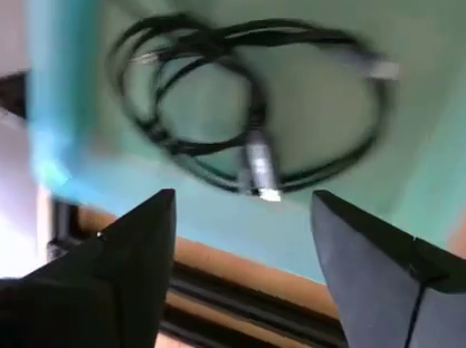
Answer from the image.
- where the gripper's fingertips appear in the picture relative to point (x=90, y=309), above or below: above
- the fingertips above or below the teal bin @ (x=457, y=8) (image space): below
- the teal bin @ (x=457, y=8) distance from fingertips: 18.7 cm
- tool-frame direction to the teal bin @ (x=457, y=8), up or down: up
